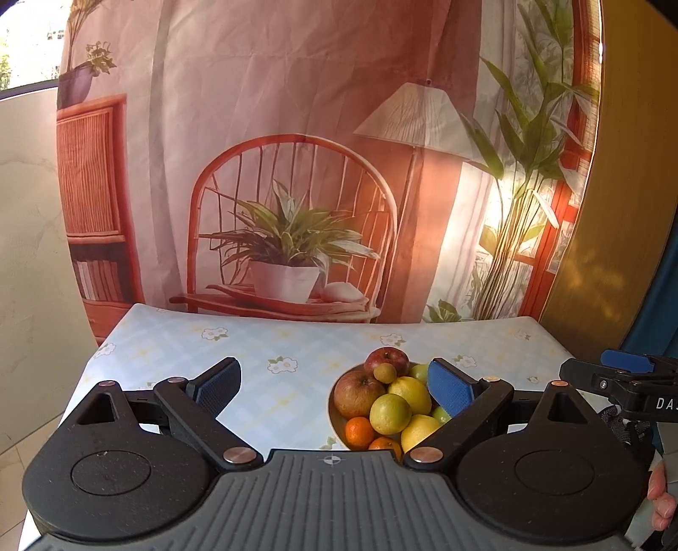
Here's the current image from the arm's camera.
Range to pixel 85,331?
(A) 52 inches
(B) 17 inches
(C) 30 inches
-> C
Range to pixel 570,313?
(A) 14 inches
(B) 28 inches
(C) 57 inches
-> B
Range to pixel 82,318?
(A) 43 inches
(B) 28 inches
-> B
